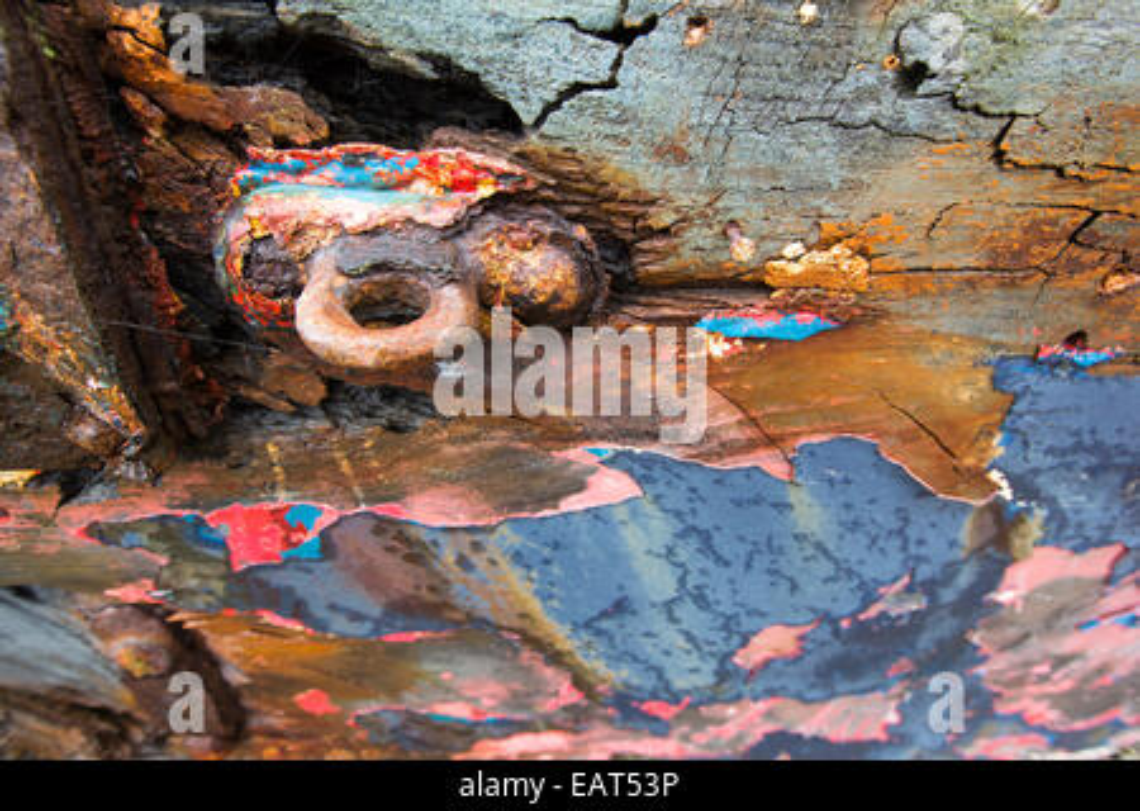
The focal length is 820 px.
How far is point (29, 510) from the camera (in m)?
0.435
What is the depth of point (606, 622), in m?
0.483
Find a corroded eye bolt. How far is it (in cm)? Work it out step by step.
Location: (393, 252)
Endpoints: (221, 242), (601, 267)
Size in the image = √((601 − 221)² + (267 − 242)²) = 381 px
Actual size ≈ 16.4 cm
Distance from the camera = focal length × actual size / size in the image = 820 × 16.4 / 381 = 35.3 cm
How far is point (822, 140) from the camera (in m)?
0.353
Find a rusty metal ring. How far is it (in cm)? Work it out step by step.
Location: (396, 277)
Endpoints: (297, 310), (477, 297)
Size in the image = √((477 − 297)² + (310 − 297)²) = 180 px
Actual size ≈ 7.3 cm
Distance from the camera = focal length × actual size / size in the image = 820 × 7.3 / 180 = 33.3 cm
